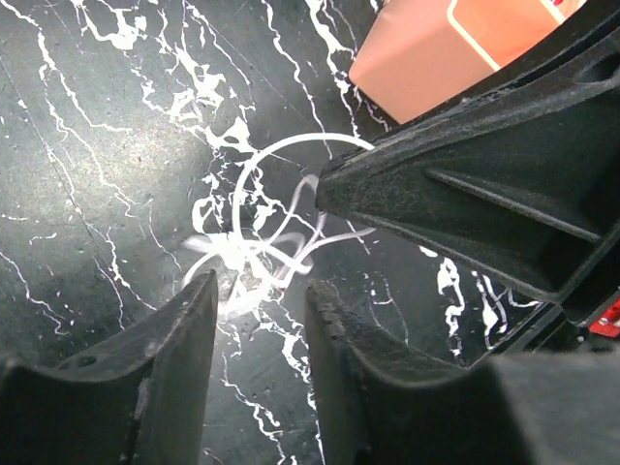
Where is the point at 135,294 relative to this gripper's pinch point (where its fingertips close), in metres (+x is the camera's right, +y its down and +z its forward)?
(-0.078, 0.015, 0.075)

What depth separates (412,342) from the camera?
1.058ft

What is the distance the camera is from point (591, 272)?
0.125 meters

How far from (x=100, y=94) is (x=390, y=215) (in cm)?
17.3

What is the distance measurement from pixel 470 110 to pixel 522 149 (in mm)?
18

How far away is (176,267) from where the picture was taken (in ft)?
0.770

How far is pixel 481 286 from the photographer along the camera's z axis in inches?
14.24

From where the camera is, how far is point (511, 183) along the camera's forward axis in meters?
0.127

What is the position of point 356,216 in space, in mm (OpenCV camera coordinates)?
(15, -5, 141)

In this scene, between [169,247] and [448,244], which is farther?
[169,247]

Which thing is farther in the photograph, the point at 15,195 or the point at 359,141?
the point at 359,141

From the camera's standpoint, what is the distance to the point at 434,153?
12.5cm

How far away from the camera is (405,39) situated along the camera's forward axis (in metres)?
0.251

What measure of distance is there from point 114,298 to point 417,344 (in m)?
0.221

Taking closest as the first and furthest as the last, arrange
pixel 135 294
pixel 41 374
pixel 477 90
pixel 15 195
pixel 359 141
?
1. pixel 41 374
2. pixel 477 90
3. pixel 15 195
4. pixel 135 294
5. pixel 359 141

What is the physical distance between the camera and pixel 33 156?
7.82 inches

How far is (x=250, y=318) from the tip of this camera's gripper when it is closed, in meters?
0.116

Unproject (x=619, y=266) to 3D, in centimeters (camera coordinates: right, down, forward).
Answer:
(8.1, 0.9, 11.8)

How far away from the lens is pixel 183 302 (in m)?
0.112

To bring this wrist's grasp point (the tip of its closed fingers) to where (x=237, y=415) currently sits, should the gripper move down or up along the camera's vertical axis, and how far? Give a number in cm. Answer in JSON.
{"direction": "down", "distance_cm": 9.3}

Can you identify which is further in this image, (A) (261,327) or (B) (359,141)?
(B) (359,141)

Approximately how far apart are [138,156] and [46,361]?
0.118m

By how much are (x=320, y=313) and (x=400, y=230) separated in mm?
47

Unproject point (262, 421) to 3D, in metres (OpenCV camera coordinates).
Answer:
(-0.030, 0.119, 0.260)

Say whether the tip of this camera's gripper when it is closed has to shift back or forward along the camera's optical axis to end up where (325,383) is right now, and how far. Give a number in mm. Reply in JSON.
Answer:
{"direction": "back", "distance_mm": 52}

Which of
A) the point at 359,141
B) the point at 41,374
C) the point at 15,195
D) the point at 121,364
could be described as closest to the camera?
the point at 41,374

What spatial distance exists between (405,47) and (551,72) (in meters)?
0.154
